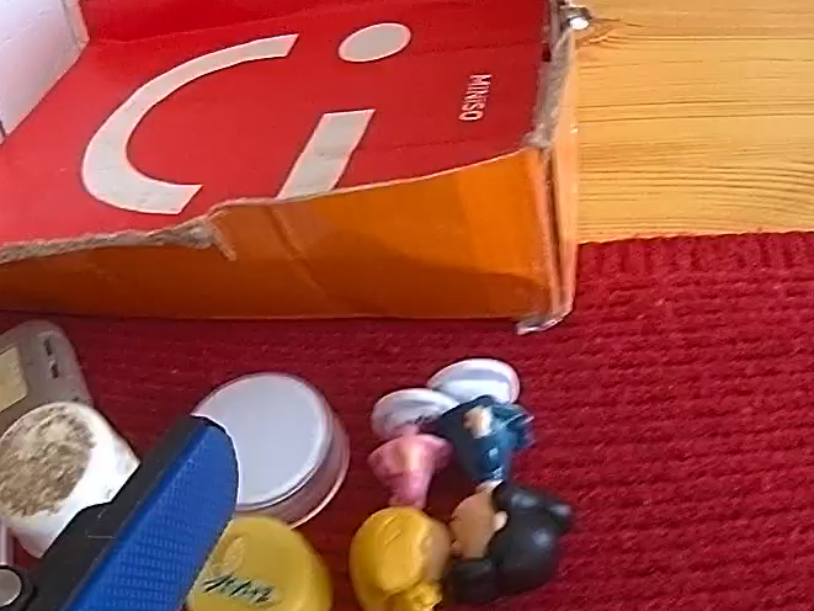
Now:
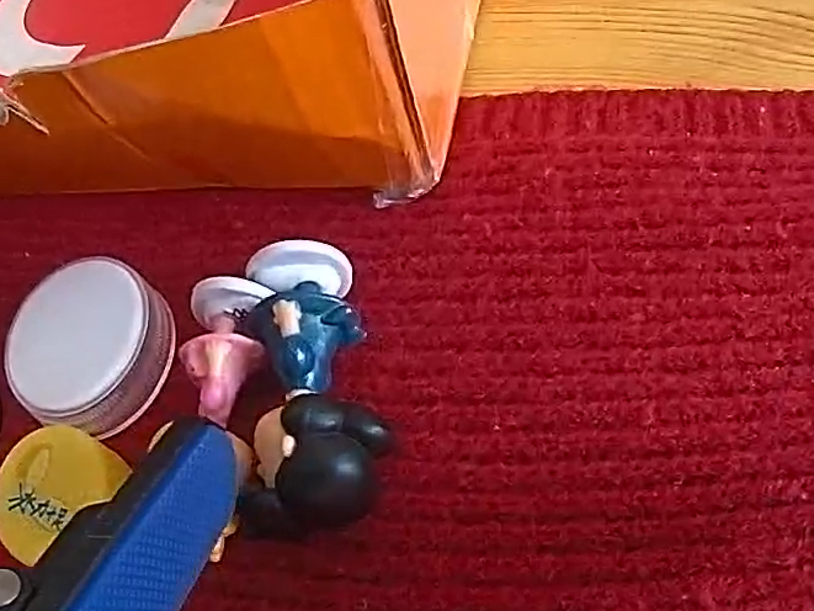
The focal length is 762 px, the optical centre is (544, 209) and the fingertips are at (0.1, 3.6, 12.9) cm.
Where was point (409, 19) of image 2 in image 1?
[560, 178]
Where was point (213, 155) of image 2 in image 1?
[380, 289]
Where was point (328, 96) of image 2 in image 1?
[498, 240]
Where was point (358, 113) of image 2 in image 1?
[520, 255]
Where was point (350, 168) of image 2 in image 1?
[498, 301]
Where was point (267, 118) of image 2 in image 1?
[445, 258]
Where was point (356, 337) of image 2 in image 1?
[528, 438]
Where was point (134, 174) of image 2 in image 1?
[291, 303]
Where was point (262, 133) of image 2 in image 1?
[437, 270]
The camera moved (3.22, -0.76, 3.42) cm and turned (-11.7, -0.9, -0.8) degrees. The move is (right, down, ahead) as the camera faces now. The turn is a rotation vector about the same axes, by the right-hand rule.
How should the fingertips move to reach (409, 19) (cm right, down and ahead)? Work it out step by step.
Match in image 1: (560, 178)
Lens distortion: small
With the camera's turn undone = (560, 178) rotated by (11.7, 0.9, 0.8) degrees = (574, 19)
Parallax in x = 574 - 409 = 165 px
Pixels from centre = 574 - 544 = 30 px
Depth = (focal length * move right - pixels from centre * move ahead) / parallax = (762 * 3.22 - 30 * 3.42) / 165 = (2453.64 - 102.6) / 165 = 2351.04 / 165 = 14.2 cm
Right of the camera ~ -2.6 cm
Down from the camera ~ -3.7 cm
From the fingertips = (right, down, depth) - fingertips = (-2.6, -3.7, 14.2) - (0.1, 3.6, 12.9) = (-2.7, -7.3, 1.3) cm
Between the fingers? no
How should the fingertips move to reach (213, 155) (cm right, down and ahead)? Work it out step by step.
Match in image 1: (380, 289)
Lens distortion: too large to triangulate
Estimated depth ~ 15.0 cm
Right of the camera ~ -7.0 cm
Down from the camera ~ -1.1 cm
From the fingertips = (right, down, depth) - fingertips = (-7.0, -1.1, 15.0) - (0.1, 3.6, 12.9) = (-7.1, -4.7, 2.1) cm
Between the fingers? no
